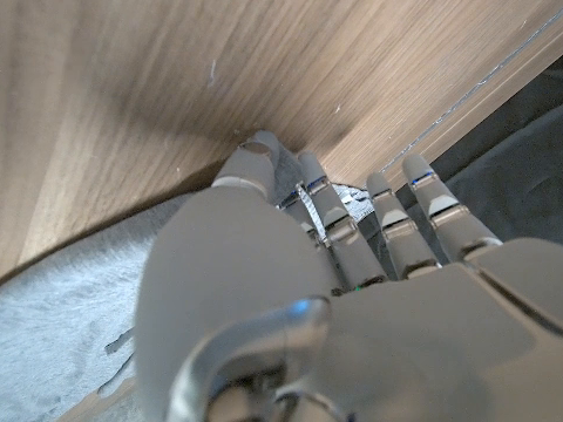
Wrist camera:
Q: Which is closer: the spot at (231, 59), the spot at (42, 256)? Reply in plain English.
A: Comparing the spot at (231, 59) with the spot at (42, 256), the nearer to the camera is the spot at (231, 59).
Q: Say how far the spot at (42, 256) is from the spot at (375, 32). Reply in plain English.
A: Between the spot at (42, 256) and the spot at (375, 32), the distance is 0.193 meters.
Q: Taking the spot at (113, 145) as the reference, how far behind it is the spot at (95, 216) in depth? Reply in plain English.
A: The additional distance from the camera to the spot at (95, 216), beyond the spot at (113, 145), is 0.025 meters.
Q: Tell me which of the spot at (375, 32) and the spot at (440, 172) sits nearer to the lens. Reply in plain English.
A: Of the spot at (440, 172) and the spot at (375, 32), the one nearer the lens is the spot at (375, 32).
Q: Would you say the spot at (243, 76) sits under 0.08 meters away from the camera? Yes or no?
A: no
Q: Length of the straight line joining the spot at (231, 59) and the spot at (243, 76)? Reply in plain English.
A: The direct distance between the spot at (231, 59) and the spot at (243, 76) works out to 0.010 meters.
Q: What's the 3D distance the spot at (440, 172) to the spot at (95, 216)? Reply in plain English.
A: The estimated distance from the spot at (95, 216) to the spot at (440, 172) is 0.606 meters.
